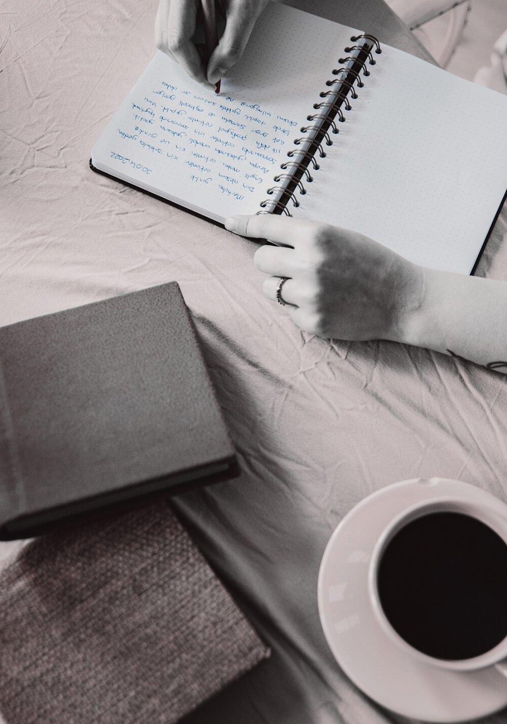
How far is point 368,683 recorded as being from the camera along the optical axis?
17.4 inches

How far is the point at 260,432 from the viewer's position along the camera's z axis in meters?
0.54

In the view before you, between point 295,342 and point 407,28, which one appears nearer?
point 295,342

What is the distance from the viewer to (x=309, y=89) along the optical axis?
653 millimetres

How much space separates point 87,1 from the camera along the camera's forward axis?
709mm

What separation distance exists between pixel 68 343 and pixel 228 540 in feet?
0.71

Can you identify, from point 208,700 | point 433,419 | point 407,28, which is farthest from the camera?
point 407,28

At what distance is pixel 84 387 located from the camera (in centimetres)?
49

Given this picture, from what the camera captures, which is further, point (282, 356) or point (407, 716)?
point (282, 356)

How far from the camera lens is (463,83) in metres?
0.65

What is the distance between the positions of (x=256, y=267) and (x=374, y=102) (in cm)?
23

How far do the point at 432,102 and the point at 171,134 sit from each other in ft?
0.92

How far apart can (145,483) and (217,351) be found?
0.16 metres

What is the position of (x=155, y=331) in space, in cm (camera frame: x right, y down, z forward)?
(-8, -3, 51)

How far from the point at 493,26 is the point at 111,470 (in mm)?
1582

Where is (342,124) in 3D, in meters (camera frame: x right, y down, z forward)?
(0.09, -0.25, 0.64)

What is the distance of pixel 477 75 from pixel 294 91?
0.41 meters

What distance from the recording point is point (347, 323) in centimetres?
56

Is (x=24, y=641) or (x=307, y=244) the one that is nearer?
(x=24, y=641)

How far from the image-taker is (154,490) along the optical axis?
1.54 feet

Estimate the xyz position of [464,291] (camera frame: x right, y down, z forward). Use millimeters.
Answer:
(200, -67, 566)

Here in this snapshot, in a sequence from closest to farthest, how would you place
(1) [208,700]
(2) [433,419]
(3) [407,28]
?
(1) [208,700] → (2) [433,419] → (3) [407,28]

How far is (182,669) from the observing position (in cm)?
43
